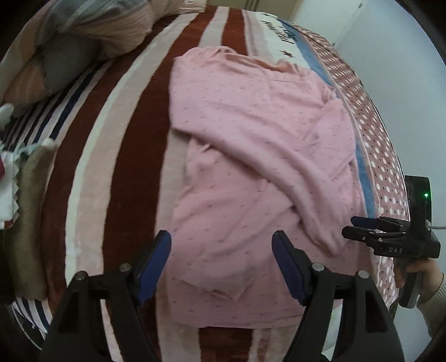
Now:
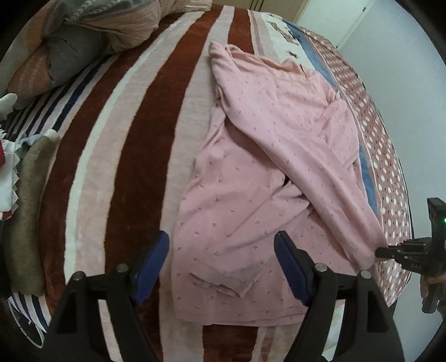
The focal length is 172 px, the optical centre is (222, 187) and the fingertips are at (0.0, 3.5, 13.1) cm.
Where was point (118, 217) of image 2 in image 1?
[114, 224]
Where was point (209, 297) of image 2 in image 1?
[203, 300]
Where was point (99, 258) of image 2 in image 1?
[97, 264]
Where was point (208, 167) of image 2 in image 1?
[199, 174]
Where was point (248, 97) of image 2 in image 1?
[239, 101]
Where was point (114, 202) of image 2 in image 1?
[110, 210]
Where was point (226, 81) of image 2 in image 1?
[217, 85]
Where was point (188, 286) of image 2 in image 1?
[182, 290]
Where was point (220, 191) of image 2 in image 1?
[212, 197]
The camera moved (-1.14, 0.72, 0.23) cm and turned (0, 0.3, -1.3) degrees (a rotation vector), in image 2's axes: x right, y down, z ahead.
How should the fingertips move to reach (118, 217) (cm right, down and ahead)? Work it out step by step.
Match in image 1: (114, 224)
Lens distortion: too large to triangulate
Depth ≈ 18.6 cm
Right of the camera ≈ -13.2 cm
Down from the camera ≈ 3.8 cm
From the fingertips = (right, down, depth) - fingertips = (-13.2, 3.8, 18.6) - (0.0, 3.5, 13.1) = (-13.2, 0.3, 5.5) cm
Between the fingers? no
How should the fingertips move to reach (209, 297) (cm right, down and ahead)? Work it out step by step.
Match in image 1: (203, 300)
Lens distortion: too large to triangulate
Depth ≈ 17.2 cm
Right of the camera ≈ -1.5 cm
Down from the camera ≈ 13.0 cm
From the fingertips = (right, down, depth) - fingertips = (-1.5, 13.0, 17.2) - (0.0, 3.5, 13.1) = (-1.5, 9.5, 4.1) cm
Between the fingers? no
